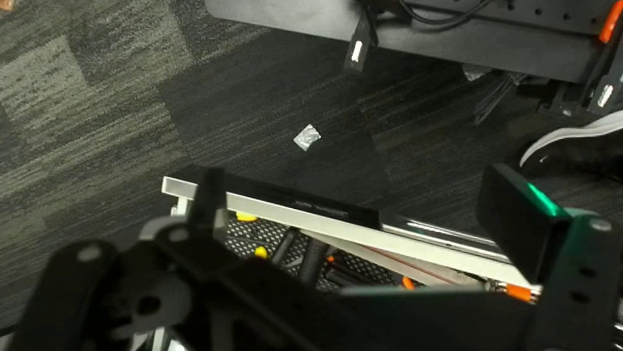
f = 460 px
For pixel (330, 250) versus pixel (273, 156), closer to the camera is pixel (330, 250).
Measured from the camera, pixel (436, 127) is 1.3 m away.
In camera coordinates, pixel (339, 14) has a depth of 0.5 m.
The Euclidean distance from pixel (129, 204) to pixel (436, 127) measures 1.0 m.
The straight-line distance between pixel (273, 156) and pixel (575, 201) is 0.9 m.
